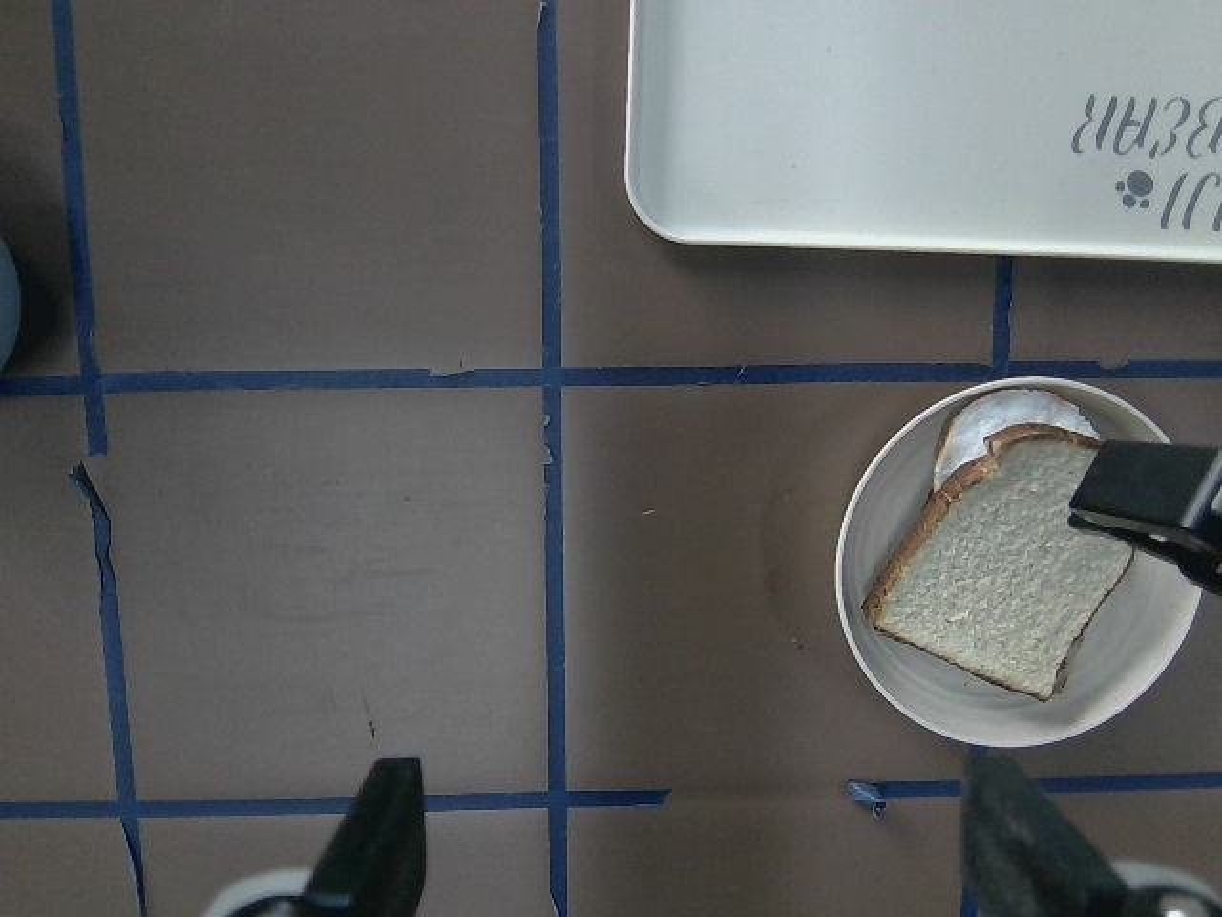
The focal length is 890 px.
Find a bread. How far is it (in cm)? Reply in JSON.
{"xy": [995, 587], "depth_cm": 45.1}
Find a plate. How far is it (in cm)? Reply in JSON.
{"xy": [1135, 635], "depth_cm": 48.5}
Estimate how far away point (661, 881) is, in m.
0.509
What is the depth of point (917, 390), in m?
0.476
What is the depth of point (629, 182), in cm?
44.3
